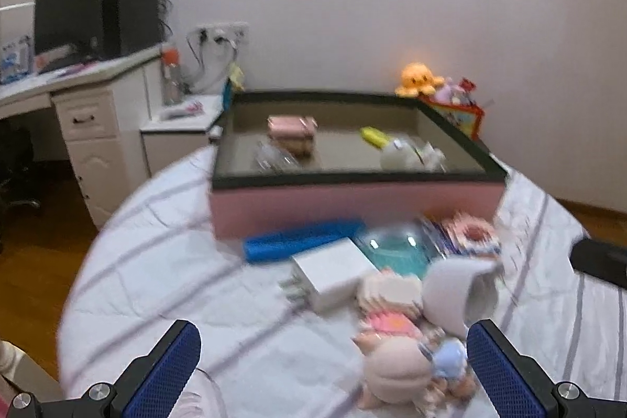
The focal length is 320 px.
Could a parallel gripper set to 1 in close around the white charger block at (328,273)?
No

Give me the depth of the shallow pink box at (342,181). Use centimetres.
Roughly 25.0 cm.

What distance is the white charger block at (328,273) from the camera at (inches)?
Roughly 8.5 in.

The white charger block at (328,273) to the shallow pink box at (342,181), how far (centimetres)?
roughly 7.6 cm

